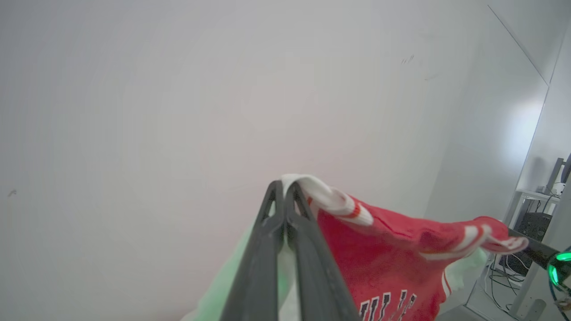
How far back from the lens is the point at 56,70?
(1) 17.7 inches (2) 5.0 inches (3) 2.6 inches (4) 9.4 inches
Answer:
4
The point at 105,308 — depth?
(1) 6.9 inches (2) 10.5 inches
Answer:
2
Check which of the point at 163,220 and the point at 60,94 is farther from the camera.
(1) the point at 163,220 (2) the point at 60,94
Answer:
1
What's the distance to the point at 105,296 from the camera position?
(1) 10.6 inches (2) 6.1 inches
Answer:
1
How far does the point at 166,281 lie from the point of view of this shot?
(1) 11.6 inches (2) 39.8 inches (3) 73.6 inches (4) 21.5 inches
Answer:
1
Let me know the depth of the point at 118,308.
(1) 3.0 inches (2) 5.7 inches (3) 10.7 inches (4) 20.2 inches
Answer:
3
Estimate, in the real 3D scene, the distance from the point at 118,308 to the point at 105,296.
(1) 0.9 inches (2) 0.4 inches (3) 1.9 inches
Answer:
1
